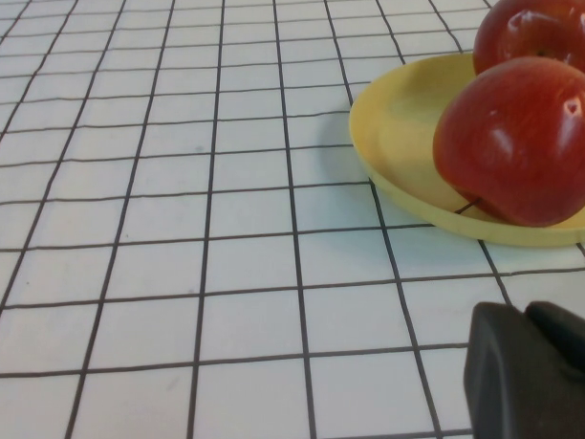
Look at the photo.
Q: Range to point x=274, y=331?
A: 25.6 centimeters
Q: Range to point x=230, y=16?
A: 50.8 centimeters
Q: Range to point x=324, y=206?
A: 31.7 centimeters
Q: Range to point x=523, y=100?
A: 24.8 centimeters
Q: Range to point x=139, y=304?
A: 27.1 centimeters
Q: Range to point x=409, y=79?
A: 38.3 centimeters
